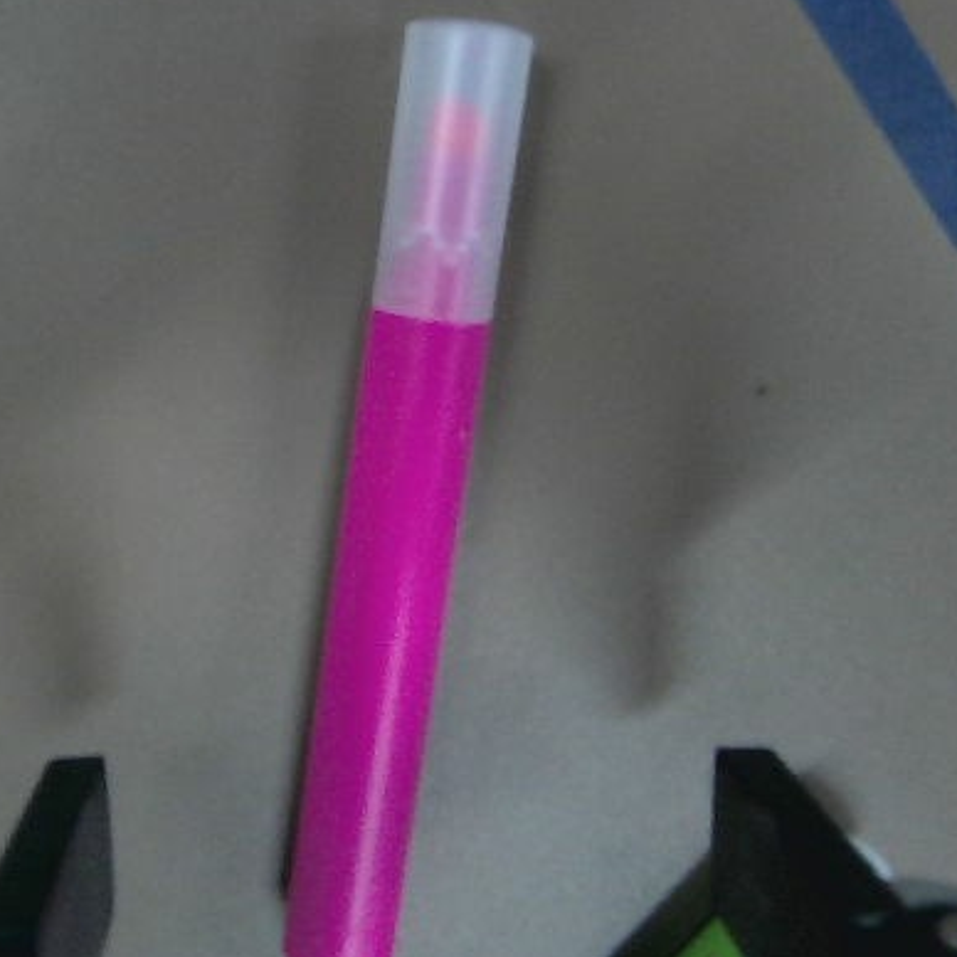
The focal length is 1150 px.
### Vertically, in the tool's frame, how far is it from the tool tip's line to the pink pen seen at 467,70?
9.7 cm up

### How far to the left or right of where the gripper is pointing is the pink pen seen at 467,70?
0.6 cm to the right

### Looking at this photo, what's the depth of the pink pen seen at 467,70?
~13.8 cm

